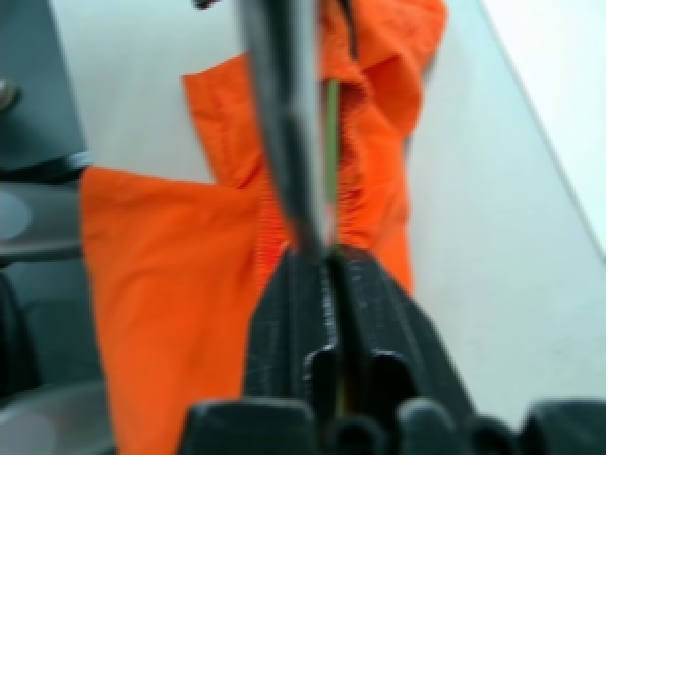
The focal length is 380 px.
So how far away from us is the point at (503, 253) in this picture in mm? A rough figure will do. 263 millimetres
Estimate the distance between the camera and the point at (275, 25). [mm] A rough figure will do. 71 millimetres
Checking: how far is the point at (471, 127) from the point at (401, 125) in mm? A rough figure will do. 98 millimetres
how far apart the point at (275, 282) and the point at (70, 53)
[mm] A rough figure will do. 327 millimetres
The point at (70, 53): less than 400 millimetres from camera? yes
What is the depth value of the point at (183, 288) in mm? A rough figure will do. 245 millimetres
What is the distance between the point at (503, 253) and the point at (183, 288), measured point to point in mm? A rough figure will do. 222 millimetres
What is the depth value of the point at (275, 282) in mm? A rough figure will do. 74 millimetres
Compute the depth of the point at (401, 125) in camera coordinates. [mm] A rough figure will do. 234 millimetres
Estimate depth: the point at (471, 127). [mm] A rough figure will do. 297 millimetres
